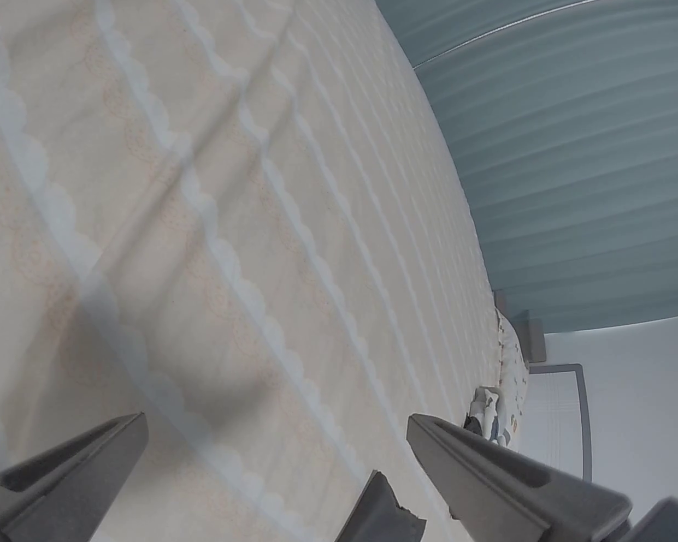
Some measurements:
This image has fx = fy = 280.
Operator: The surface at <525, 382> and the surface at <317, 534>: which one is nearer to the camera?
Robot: the surface at <317, 534>
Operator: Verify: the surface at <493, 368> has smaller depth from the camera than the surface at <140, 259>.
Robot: no
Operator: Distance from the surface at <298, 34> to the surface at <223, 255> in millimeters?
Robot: 306 mm
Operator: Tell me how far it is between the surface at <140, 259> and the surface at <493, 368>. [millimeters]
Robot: 1212 mm
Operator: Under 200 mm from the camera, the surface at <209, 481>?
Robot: yes
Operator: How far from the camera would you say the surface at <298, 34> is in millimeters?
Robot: 282 mm
